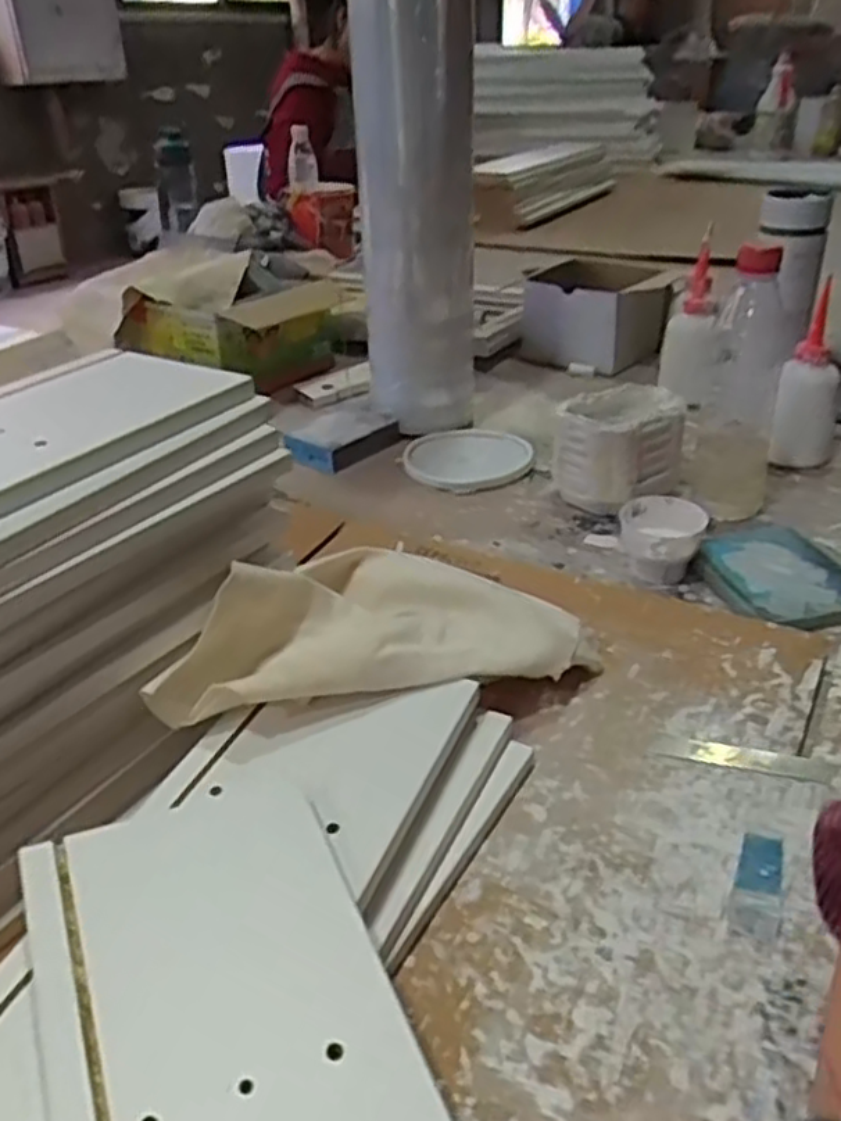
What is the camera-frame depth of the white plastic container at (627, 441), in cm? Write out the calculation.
Opposite edges: (552, 448), (682, 448)
Physical size across the view ≈ 11.6 cm
Apparent size = 682 - 552 = 130 px
Focal length ≈ 890 px
Depth = focal length * physical size / apparent size = 890 * 11.6 / 130 = 79.4 cm
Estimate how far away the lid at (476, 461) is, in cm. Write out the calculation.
Opposite edges: (403, 469), (534, 452)
Physical size across the view ≈ 13.1 cm
Apparent size = sqrt((534 - 403)^2 + (469 - 452)^2) = 132 px
Depth = focal length * physical size / apparent size = 890 * 13.1 / 132 = 88.3 cm
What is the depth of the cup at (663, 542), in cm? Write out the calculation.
Opposite edges: (663, 495), (663, 588)
Physical size across the view ≈ 7.1 cm
Apparent size = 588 - 495 = 93 px
Depth = focal length * physical size / apparent size = 890 * 7.1 / 93 = 67.9 cm
